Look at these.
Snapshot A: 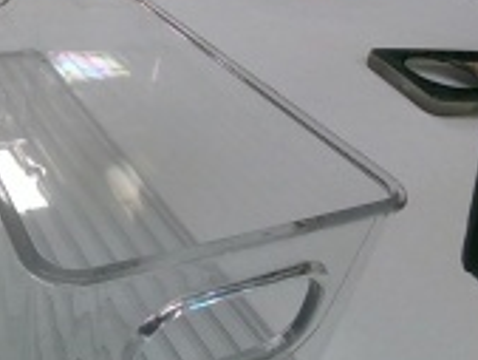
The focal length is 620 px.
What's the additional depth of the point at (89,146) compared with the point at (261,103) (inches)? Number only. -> 3.2
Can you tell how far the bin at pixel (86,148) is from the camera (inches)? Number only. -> 10.9
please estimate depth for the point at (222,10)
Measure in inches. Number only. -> 19.4
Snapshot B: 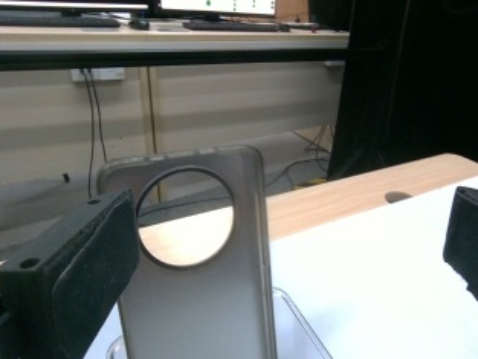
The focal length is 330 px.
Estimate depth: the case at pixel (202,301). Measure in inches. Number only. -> 6.8
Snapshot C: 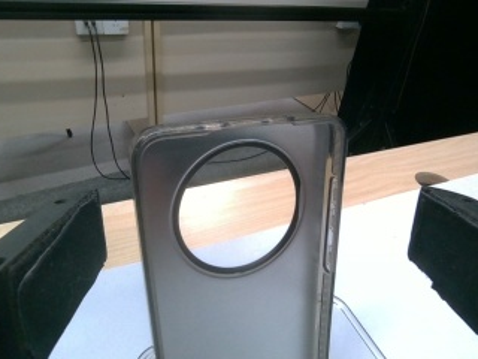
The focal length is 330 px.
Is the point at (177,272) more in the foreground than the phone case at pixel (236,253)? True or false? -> True
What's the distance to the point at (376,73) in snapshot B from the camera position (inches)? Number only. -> 53.2
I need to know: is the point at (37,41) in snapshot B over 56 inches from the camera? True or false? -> False
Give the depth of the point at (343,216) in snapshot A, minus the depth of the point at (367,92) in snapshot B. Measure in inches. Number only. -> -48.4
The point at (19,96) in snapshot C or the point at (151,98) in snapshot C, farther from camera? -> point at (151,98) in snapshot C
